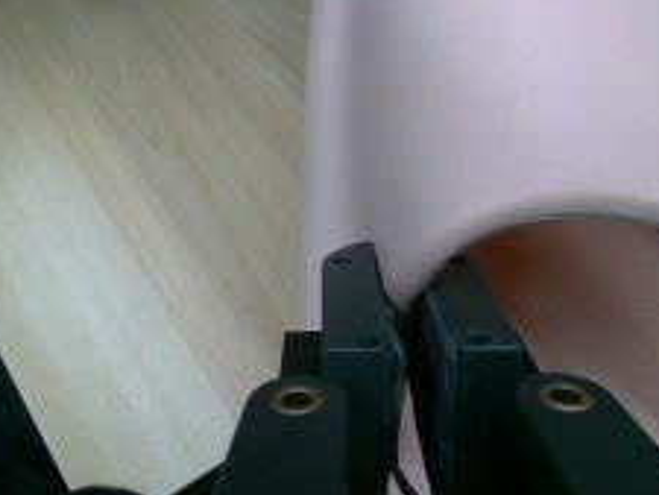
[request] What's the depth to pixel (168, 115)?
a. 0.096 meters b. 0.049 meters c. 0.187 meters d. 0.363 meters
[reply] d
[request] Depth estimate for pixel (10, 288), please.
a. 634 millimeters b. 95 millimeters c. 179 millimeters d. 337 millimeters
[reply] d
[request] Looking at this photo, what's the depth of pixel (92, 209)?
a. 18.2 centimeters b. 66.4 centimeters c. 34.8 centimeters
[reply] c
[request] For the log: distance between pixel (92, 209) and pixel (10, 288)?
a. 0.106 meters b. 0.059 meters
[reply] b
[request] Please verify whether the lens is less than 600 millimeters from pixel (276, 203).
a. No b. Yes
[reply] b
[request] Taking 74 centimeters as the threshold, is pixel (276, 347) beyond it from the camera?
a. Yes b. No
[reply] b
